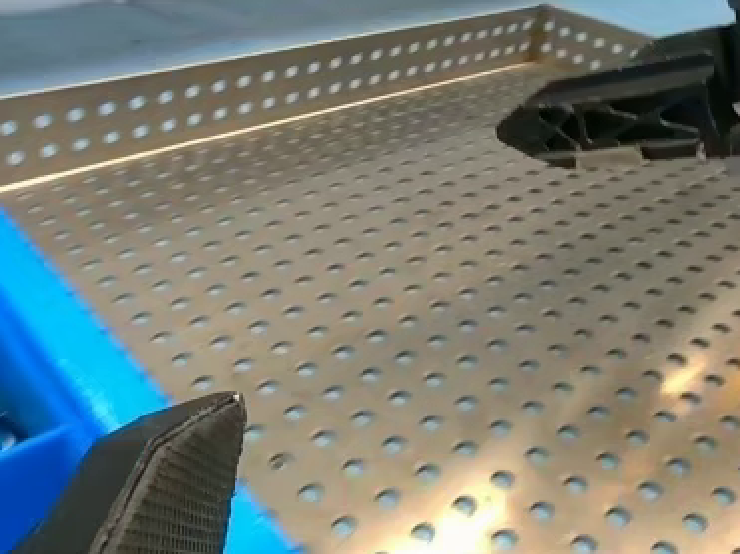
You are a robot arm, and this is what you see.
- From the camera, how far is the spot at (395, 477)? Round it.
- Roughly 0.23 m from the viewpoint.
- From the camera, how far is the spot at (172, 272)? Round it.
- Roughly 0.32 m from the viewpoint.
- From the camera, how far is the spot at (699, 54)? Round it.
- Roughly 0.22 m from the viewpoint.
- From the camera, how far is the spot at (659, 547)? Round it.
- Roughly 0.21 m from the viewpoint.
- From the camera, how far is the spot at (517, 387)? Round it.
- Roughly 0.27 m from the viewpoint.
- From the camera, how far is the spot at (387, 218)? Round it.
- Roughly 0.36 m from the viewpoint.
